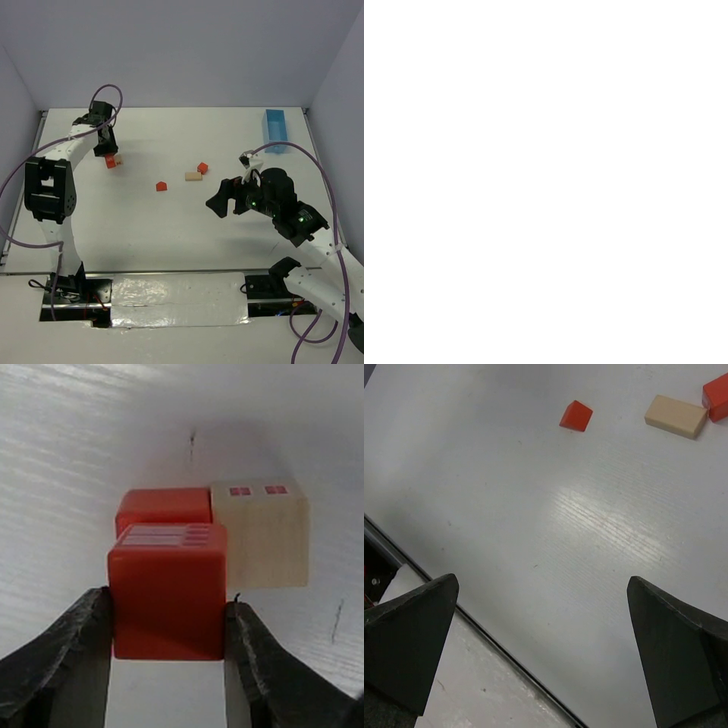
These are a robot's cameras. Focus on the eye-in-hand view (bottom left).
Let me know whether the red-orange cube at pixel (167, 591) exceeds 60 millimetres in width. no
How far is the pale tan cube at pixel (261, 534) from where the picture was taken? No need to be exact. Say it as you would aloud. one hundred seventy-seven millimetres
